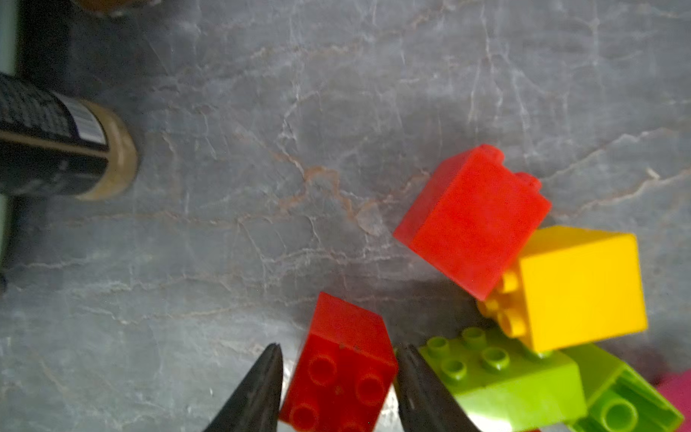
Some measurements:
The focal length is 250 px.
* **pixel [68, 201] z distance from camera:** 11.7 cm
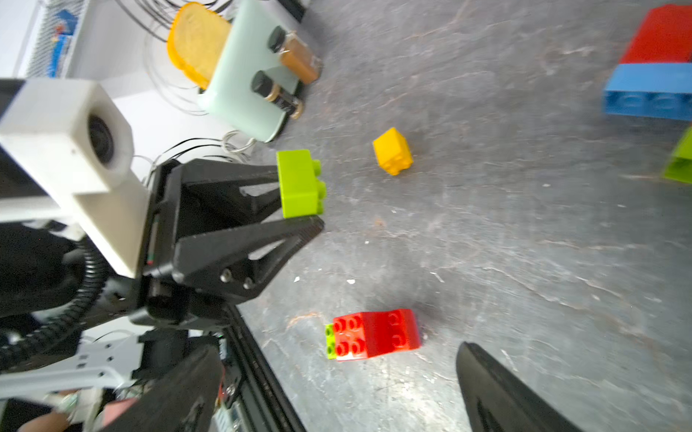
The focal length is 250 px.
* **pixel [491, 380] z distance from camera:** 7.7 cm
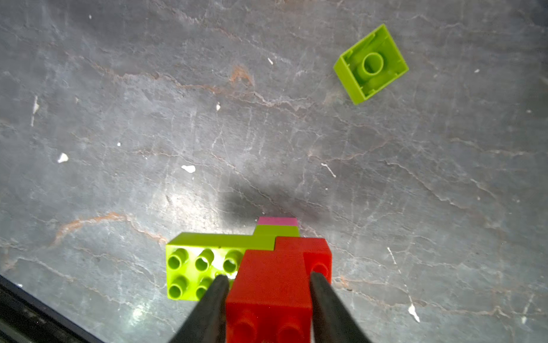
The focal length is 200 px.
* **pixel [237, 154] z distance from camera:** 16.3 cm
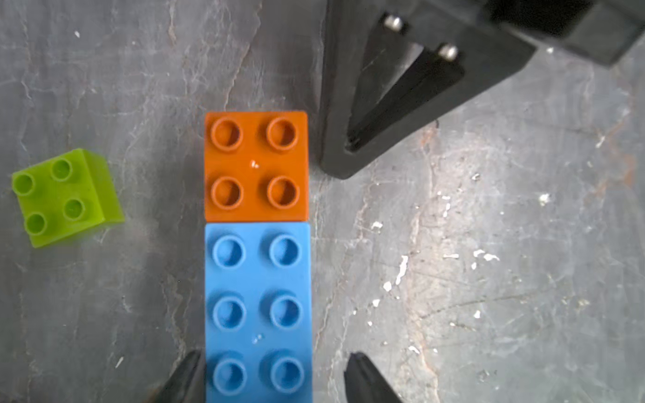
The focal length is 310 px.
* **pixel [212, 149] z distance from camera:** 9.1 cm
